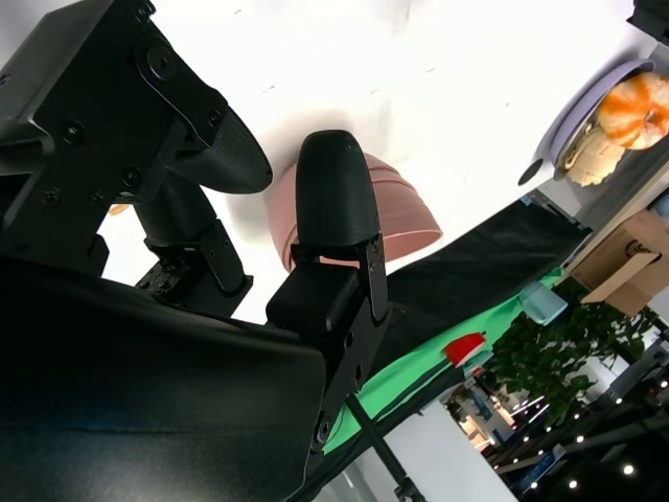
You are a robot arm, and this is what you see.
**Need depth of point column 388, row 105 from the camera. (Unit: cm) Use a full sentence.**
Looking through the camera, point column 388, row 105 is about 35.5 centimetres away.

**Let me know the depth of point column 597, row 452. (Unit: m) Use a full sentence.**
From the viewpoint of this photo, point column 597, row 452 is 4.389 metres away.

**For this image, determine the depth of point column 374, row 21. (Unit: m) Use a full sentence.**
Relative to the camera, point column 374, row 21 sits at a depth of 0.282 metres.

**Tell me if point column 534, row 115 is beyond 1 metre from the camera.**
Nope

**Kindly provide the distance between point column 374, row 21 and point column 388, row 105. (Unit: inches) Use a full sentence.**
The 3D distance between point column 374, row 21 and point column 388, row 105 comes to 3.2 inches.

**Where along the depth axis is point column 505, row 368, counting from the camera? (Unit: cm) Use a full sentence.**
In camera coordinates, point column 505, row 368 has a depth of 343.6 centimetres.

